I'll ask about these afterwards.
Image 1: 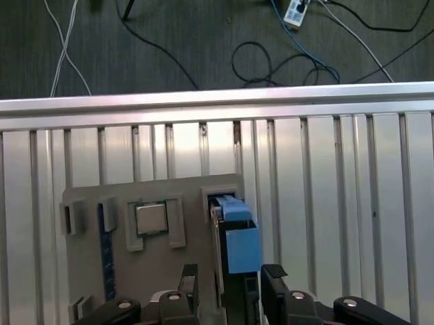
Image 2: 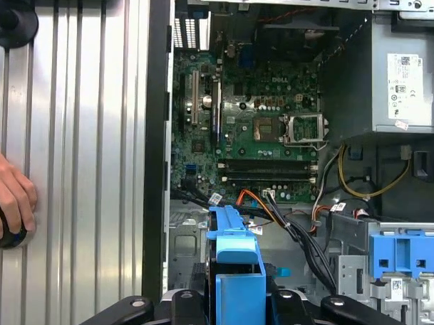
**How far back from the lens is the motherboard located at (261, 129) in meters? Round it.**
0.46 meters

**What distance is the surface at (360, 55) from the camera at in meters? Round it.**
0.36 meters

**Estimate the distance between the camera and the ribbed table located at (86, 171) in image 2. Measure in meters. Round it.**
0.47 meters

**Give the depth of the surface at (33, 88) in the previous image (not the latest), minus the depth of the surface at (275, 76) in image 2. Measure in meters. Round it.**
0.70 meters

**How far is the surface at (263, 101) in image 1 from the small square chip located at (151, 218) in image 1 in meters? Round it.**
0.19 meters

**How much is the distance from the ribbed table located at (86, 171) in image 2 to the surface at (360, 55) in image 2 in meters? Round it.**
0.44 meters

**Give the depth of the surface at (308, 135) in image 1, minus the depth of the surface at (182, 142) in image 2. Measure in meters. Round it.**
-0.12 meters

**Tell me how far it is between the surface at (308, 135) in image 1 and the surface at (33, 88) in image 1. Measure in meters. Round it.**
1.25 meters

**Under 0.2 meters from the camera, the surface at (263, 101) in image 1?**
no

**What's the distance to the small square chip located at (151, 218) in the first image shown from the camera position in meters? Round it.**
0.31 meters

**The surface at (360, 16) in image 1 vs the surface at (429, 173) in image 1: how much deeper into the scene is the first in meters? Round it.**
0.89 meters

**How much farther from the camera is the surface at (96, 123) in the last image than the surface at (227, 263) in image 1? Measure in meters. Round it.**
0.30 meters

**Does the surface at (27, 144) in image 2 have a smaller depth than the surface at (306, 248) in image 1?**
no

